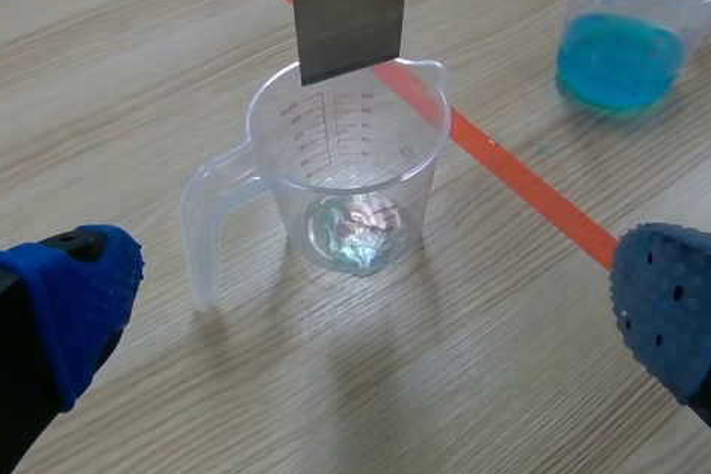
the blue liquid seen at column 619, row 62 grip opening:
7 cm
